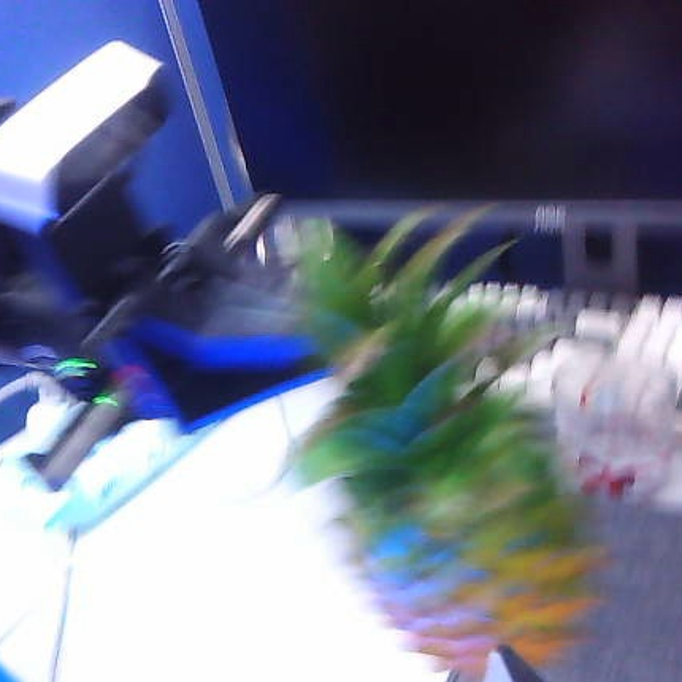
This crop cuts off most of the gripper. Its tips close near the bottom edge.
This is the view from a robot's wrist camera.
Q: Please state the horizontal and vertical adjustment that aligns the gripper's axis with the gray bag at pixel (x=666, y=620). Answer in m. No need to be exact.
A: Right: 0.23 meters / down: 0.25 meters
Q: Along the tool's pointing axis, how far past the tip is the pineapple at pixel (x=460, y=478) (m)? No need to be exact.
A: 0.13 meters
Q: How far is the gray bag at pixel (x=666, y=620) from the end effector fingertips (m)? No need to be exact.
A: 0.41 meters
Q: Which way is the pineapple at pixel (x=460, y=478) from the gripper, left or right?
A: Right
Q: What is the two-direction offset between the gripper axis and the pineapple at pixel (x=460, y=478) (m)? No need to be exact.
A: Right: 0.07 meters / down: 0.07 meters
